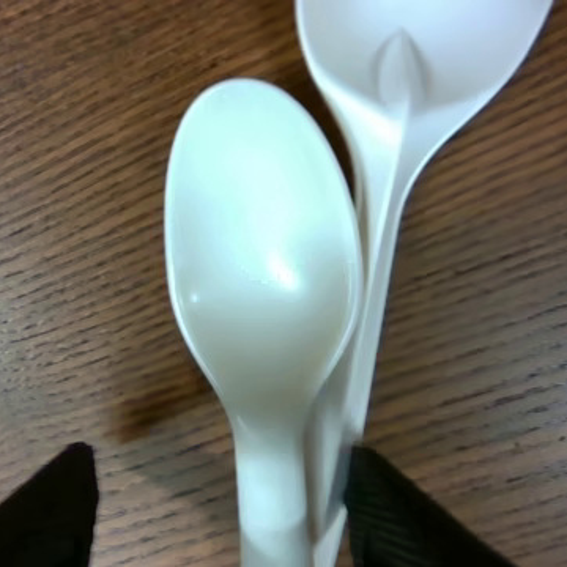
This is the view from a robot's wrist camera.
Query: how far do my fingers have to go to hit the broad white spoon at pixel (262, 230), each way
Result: 0.7 centimetres right, 4.3 centimetres up and 1.1 centimetres forward.
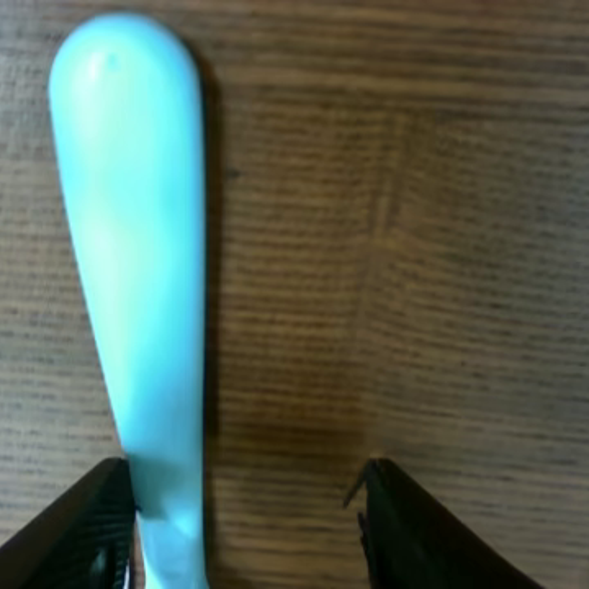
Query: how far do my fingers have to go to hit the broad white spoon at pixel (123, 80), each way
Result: 1.8 centimetres left, 6.6 centimetres up and 1.1 centimetres forward.
